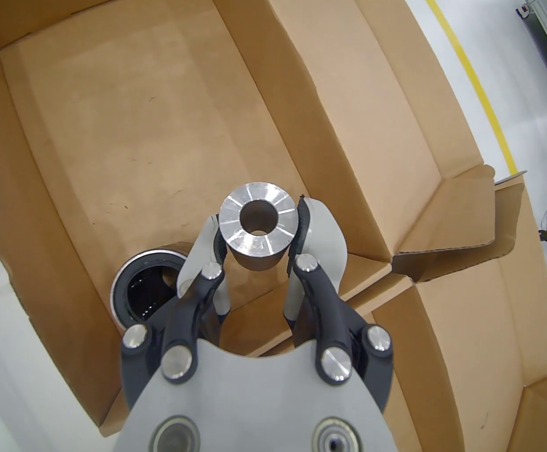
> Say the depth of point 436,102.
25.4 cm
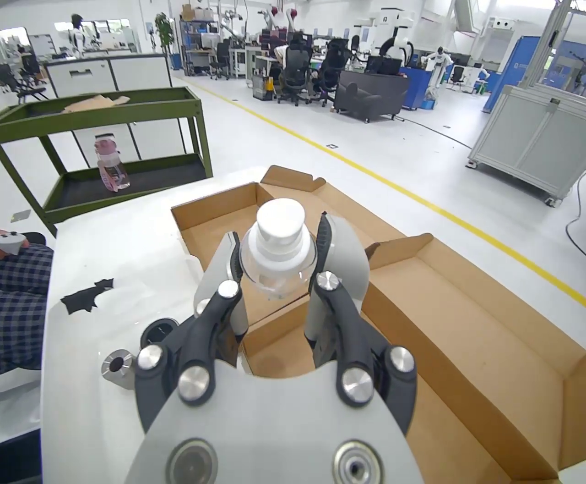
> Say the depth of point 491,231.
150.5 cm
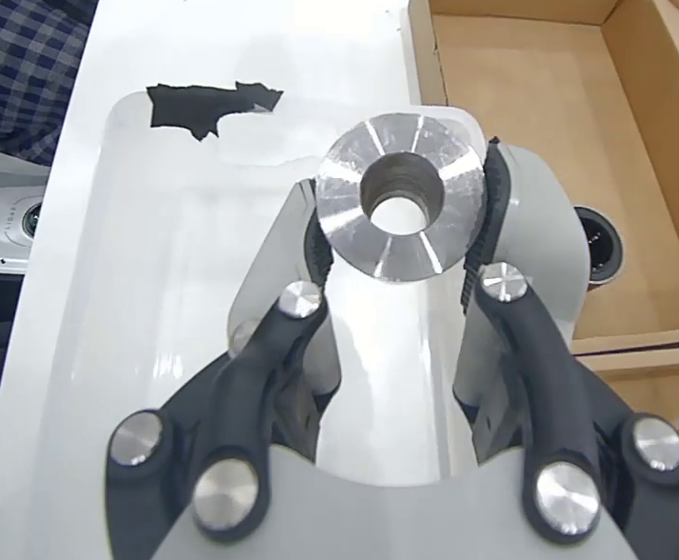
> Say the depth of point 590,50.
37.5 cm
